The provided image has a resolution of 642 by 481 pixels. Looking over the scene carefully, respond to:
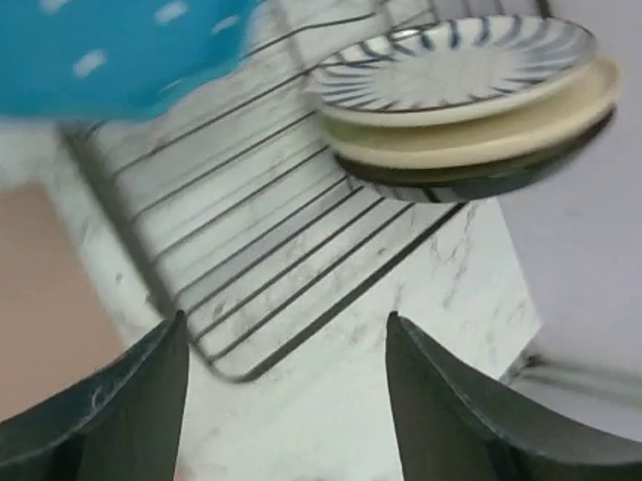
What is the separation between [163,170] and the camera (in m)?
0.40

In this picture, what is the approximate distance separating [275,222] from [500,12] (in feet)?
0.92

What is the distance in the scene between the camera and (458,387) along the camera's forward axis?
9.7 cm

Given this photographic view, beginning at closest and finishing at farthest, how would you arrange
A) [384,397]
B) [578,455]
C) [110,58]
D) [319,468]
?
[578,455] < [110,58] < [319,468] < [384,397]

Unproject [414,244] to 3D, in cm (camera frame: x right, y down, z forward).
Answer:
(9.0, 0.4, 56.5)

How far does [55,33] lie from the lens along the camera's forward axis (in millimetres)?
215

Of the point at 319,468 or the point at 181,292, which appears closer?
the point at 181,292

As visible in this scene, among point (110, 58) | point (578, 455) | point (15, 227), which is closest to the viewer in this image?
point (578, 455)

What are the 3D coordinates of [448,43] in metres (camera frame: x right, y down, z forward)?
(0.105, -0.162, 0.483)

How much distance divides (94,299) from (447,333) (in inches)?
14.37

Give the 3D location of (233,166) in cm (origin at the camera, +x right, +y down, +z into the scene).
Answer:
(-6.6, -5.6, 43.7)

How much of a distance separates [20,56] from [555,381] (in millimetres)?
681

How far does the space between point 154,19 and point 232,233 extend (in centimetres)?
21.8

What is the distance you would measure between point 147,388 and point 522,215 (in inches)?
23.30

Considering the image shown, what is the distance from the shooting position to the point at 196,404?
0.42 meters

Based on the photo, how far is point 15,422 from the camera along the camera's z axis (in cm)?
8.1

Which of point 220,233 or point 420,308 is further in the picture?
point 420,308

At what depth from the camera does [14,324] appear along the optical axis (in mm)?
338

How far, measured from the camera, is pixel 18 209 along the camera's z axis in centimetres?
34.1

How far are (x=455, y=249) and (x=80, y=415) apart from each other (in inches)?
21.60

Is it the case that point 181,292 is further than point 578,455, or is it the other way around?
point 181,292

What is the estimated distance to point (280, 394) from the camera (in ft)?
1.54

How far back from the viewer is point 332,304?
0.50m
